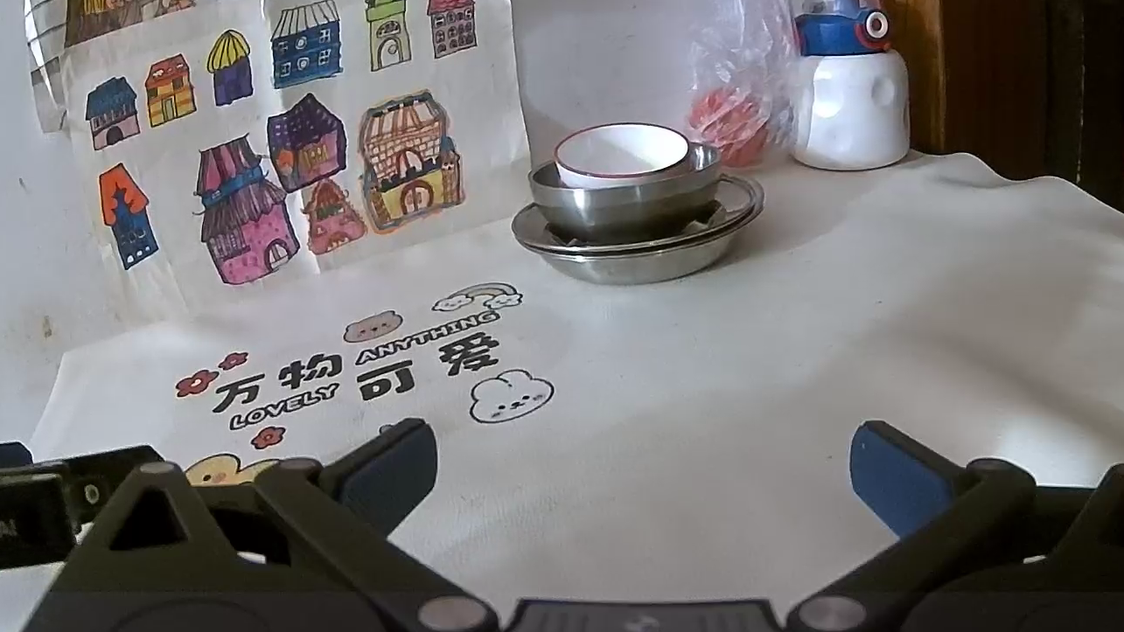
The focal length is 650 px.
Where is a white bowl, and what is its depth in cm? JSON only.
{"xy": [603, 156], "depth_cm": 42.5}
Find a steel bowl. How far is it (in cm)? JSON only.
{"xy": [658, 208], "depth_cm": 38.2}
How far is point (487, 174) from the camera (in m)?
0.521
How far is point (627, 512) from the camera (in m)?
0.224
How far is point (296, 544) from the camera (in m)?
0.066
